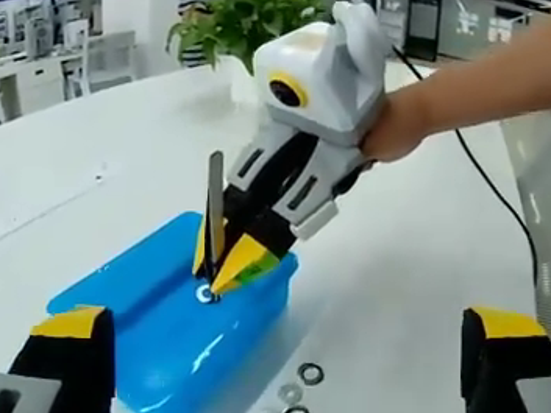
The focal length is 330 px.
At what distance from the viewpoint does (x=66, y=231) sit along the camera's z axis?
1.141ft

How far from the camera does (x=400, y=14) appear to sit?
4.586 meters

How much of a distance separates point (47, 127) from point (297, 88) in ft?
2.530

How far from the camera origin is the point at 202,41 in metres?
0.672

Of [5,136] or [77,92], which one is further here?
[77,92]

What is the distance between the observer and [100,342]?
0.081m

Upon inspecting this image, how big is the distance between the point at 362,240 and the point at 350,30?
24.6 cm

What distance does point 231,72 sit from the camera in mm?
750

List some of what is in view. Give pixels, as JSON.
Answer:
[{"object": "small ring", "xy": [205, 293]}]

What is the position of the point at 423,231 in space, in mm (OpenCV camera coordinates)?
(177, 34, 369)

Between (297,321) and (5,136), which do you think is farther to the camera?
(5,136)

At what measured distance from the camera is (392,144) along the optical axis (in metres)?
0.225

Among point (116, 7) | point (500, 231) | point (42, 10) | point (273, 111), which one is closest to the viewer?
point (273, 111)

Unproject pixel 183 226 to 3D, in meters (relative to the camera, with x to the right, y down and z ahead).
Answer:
(-0.086, 0.020, 0.300)

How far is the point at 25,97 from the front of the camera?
5.985 feet

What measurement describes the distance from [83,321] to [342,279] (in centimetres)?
25.6

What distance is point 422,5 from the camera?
4.423 meters

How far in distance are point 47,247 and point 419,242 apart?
433 mm
